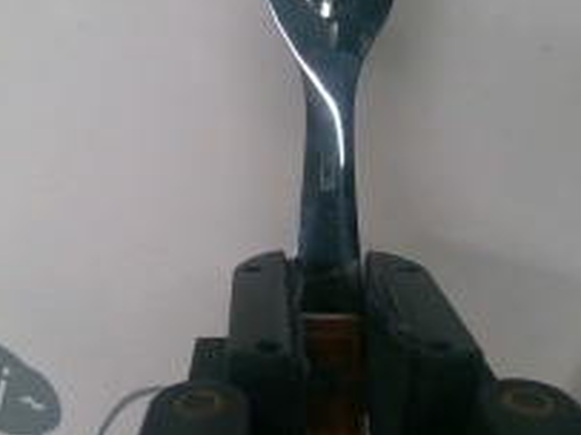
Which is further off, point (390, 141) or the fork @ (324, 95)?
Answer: My answer is point (390, 141).
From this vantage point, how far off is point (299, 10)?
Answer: Roughly 0.091 metres.
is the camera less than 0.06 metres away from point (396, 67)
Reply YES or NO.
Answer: NO
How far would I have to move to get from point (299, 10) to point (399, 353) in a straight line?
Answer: Around 0.050 metres.
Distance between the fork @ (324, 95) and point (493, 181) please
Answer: It's about 0.046 metres.
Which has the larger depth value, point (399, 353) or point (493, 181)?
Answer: Point (493, 181) lies farther out.
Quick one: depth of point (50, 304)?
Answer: About 0.138 metres from the camera.
